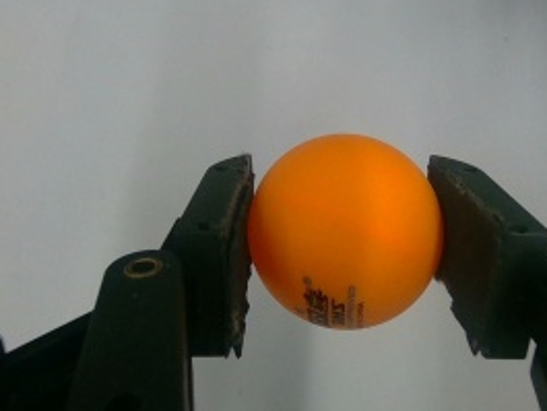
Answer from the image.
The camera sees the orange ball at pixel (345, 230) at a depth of 71 millimetres.
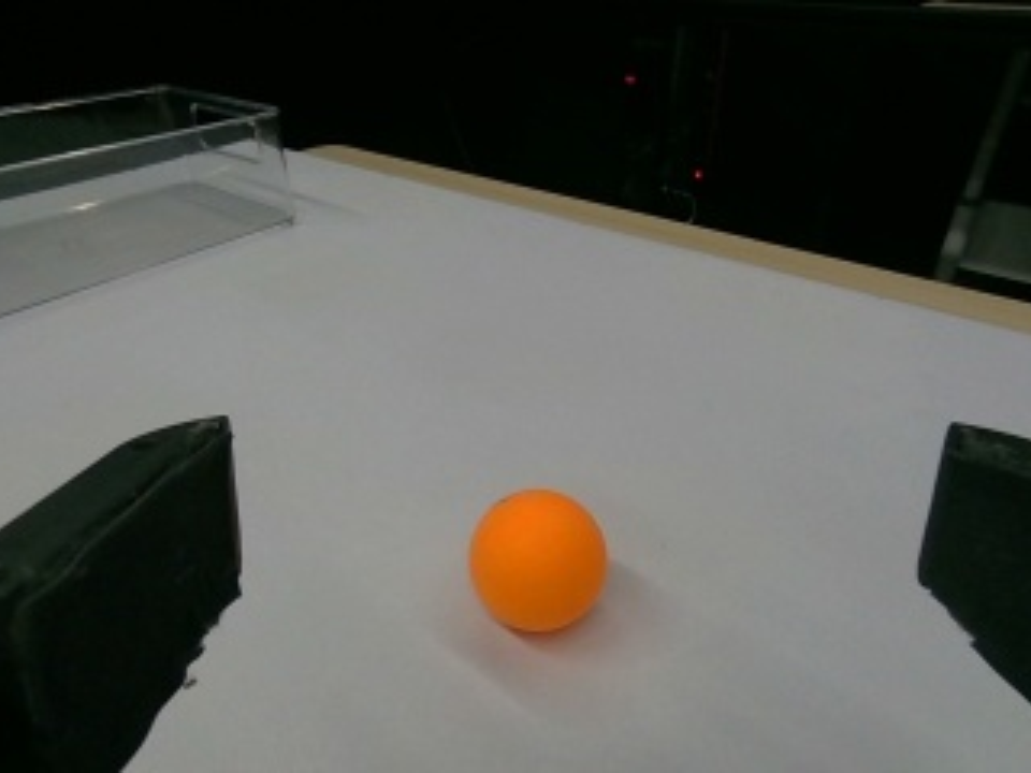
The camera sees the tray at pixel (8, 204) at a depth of 350 millimetres.
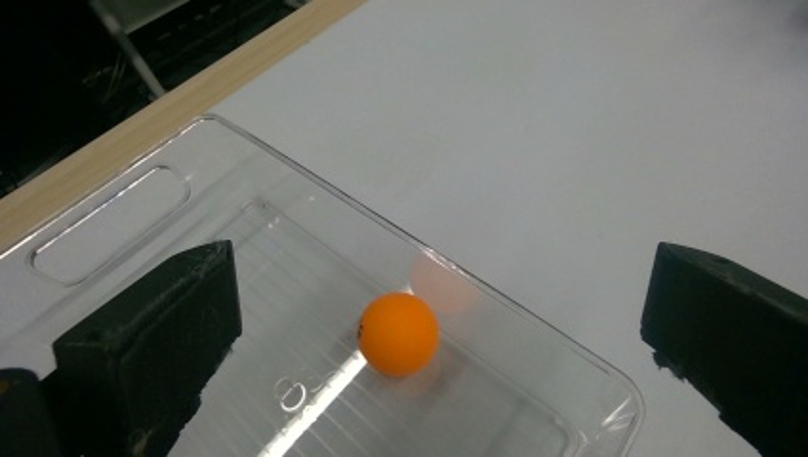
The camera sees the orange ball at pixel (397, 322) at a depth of 194 millimetres.
